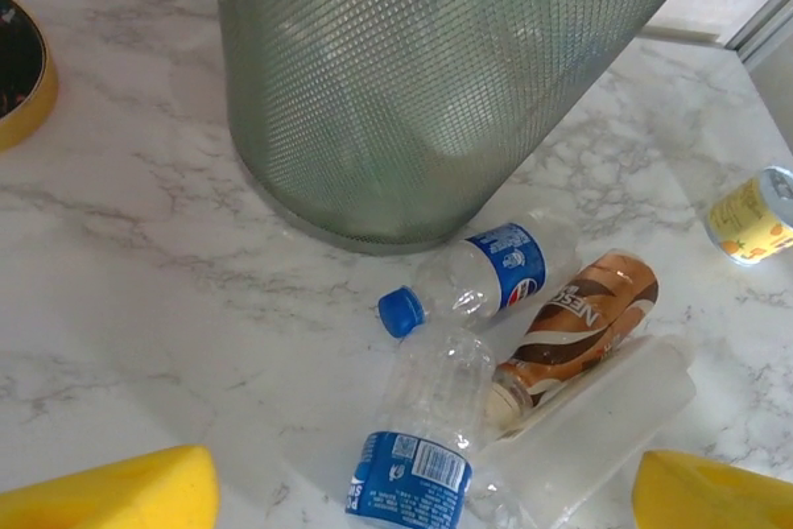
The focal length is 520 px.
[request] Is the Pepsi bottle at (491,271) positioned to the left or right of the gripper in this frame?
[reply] Right
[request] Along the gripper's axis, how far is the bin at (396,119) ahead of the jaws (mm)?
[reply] Roughly 197 millimetres
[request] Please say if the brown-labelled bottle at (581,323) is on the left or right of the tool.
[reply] Right
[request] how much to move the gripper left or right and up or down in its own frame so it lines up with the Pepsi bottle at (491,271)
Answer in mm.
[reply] 41 millimetres to the right / 71 millimetres down
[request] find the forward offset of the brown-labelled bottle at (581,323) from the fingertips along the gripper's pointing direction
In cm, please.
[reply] Roughly 23.4 centimetres
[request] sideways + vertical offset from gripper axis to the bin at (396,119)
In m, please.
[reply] 0.016 metres to the left / 0.032 metres up
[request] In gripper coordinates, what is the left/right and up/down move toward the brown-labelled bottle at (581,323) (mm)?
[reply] 104 millimetres to the right / 105 millimetres down
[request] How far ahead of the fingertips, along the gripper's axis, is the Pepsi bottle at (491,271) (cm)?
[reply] Roughly 24.4 centimetres
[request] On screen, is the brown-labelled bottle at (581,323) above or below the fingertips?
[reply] Above
